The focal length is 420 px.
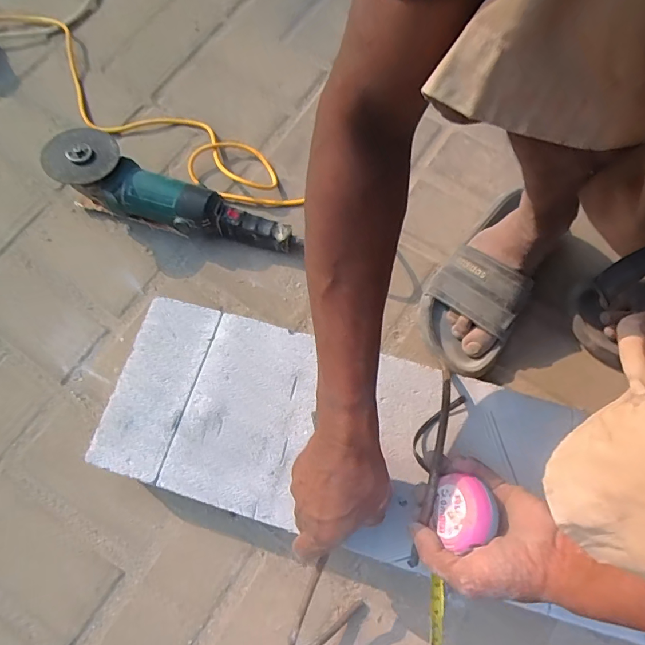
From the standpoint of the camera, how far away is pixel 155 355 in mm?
479

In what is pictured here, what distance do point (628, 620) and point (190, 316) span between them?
1.542ft

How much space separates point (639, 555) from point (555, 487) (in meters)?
0.043

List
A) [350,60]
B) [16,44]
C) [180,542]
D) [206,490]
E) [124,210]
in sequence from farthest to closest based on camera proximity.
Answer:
[16,44]
[124,210]
[180,542]
[206,490]
[350,60]

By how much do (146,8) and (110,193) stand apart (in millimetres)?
397

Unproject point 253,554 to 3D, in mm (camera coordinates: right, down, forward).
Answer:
(-79, 267, 481)

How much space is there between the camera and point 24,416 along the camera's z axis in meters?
0.521

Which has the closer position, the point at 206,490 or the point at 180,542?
the point at 206,490

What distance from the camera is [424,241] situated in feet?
1.898

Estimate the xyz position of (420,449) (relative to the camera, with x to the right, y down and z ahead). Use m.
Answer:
(0.103, 0.134, 0.441)

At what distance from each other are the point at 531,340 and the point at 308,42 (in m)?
0.607

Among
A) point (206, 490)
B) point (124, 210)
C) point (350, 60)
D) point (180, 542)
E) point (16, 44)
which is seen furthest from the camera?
point (16, 44)

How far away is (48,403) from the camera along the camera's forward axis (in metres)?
0.527

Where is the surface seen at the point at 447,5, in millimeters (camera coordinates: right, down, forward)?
(56, -141, 189)

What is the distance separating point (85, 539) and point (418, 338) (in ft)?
1.519

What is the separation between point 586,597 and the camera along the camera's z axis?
0.991 ft

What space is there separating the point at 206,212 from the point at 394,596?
52.0 cm

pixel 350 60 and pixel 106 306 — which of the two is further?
pixel 106 306

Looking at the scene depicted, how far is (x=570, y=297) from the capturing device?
1.756 feet

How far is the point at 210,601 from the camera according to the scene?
46.5 centimetres

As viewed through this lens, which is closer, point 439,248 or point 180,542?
point 180,542

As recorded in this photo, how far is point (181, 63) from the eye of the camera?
0.715 m

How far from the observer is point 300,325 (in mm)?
571
